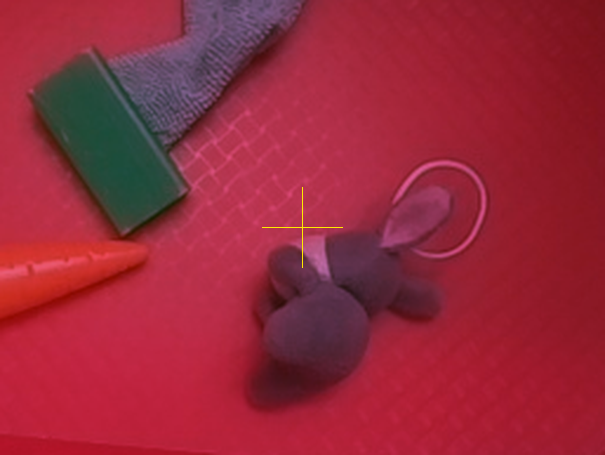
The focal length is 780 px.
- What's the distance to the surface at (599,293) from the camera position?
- 0.320 m.
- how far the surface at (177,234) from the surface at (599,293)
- 0.161 m.
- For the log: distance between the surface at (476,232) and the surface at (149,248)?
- 0.122 m.
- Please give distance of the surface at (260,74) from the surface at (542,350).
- 0.147 m.
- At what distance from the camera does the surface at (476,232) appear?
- 0.310 m.
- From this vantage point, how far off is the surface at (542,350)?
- 0.311 m.
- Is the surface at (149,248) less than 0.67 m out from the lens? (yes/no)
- Yes.
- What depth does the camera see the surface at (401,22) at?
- 0.317 m.
